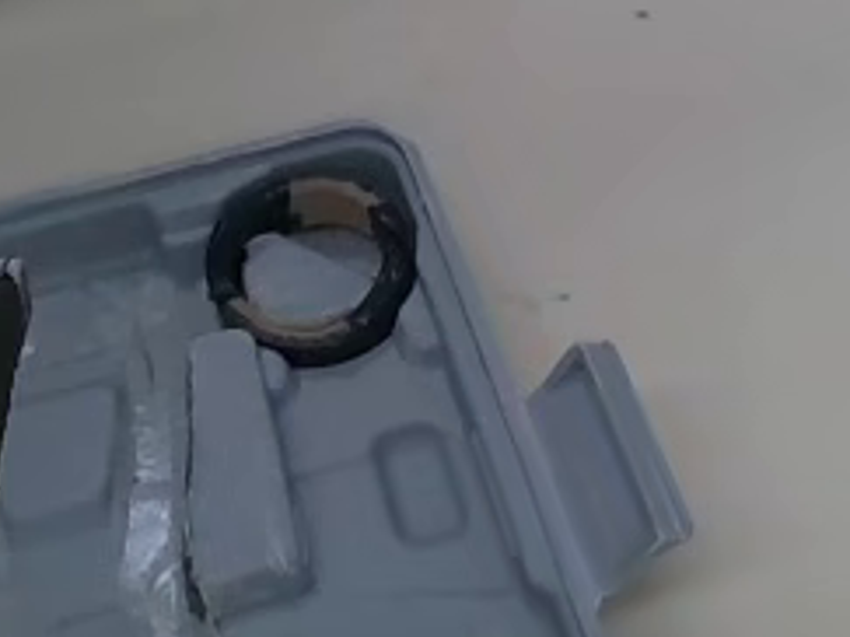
Does the black tape roll appear somewhere other than right of the photo's centre?
yes
If this photo were placed immediately to the right of another photo, would the black tape roll be closer to the join than to this photo's outer edge?
yes
